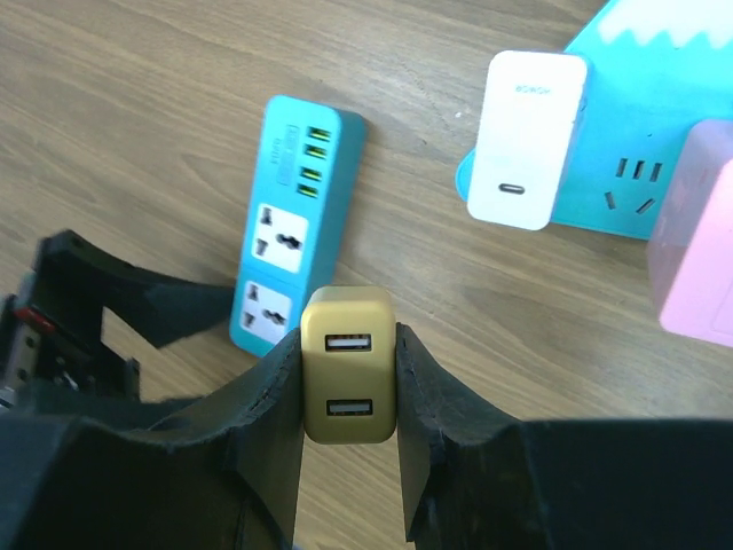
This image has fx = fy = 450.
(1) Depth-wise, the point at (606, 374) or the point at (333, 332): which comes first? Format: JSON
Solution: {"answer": "point at (333, 332)"}
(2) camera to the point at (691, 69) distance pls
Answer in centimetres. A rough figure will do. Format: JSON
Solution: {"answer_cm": 16}
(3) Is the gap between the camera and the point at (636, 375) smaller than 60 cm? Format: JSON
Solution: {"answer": true}
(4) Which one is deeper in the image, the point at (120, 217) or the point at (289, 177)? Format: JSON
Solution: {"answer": "point at (120, 217)"}
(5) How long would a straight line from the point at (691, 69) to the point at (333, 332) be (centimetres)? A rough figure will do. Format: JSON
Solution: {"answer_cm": 16}
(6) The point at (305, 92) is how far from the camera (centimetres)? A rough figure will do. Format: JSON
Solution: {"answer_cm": 27}
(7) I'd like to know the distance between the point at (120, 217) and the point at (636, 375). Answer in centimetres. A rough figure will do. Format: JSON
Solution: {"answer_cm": 37}
